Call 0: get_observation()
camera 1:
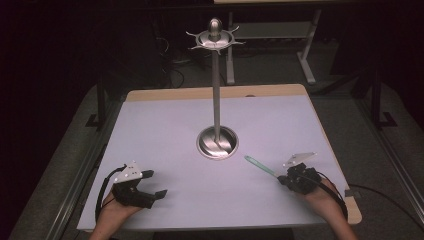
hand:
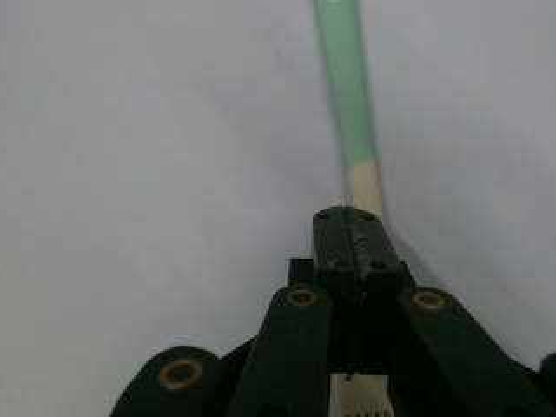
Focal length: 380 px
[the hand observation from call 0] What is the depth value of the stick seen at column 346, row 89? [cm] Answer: The stick seen at column 346, row 89 sits about 13.1 cm away.
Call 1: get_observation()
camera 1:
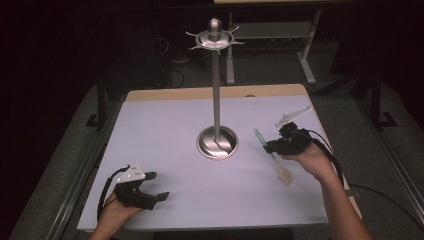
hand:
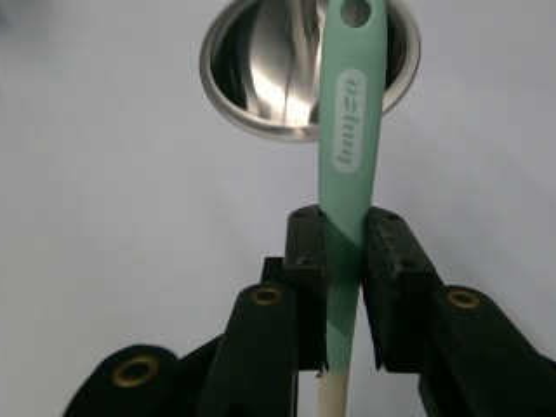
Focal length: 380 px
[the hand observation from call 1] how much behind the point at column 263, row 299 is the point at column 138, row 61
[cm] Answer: About 21.0 cm.
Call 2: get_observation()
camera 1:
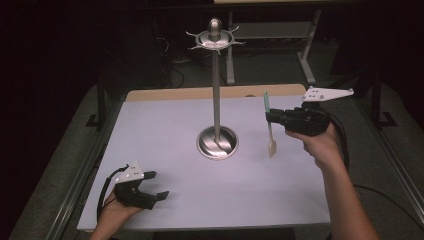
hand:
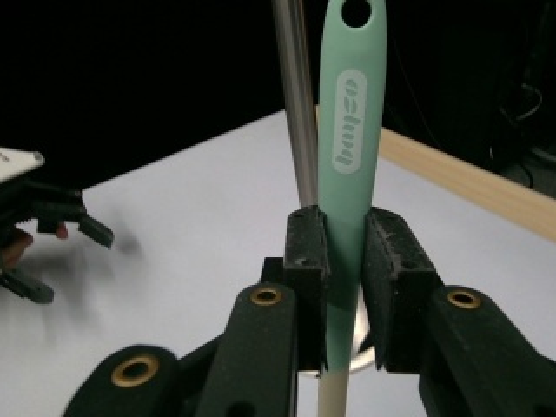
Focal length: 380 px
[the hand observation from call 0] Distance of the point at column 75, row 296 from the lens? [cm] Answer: The camera is 11.6 cm from the point at column 75, row 296.
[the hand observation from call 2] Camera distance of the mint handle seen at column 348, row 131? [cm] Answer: Roughly 8.3 cm.
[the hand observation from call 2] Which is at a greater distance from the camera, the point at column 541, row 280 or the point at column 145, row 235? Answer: Farther: the point at column 145, row 235
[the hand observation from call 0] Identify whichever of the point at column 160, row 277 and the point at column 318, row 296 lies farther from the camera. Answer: The point at column 160, row 277.
